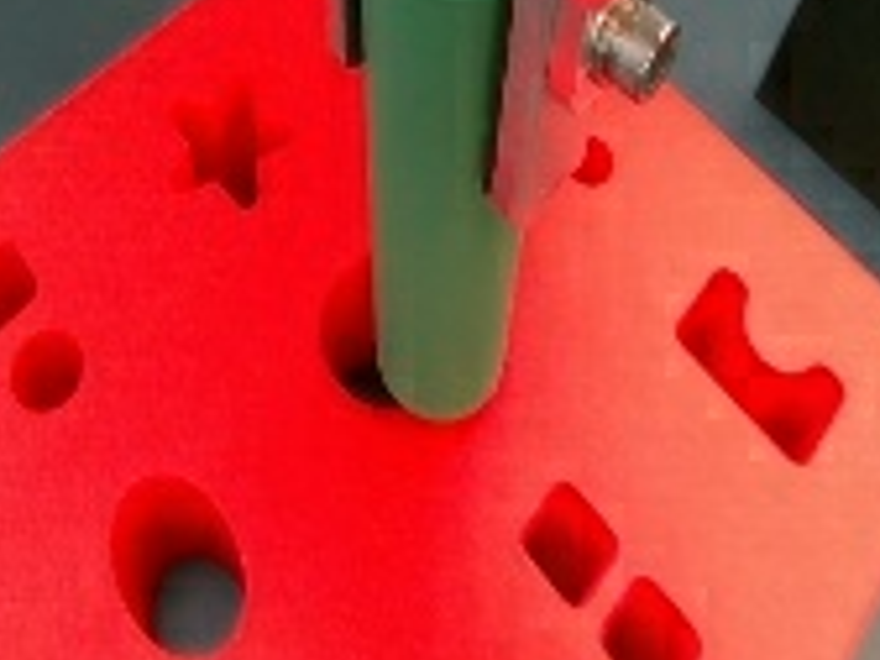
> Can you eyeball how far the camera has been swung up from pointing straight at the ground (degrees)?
27°
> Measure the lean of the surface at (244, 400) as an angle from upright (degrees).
90°
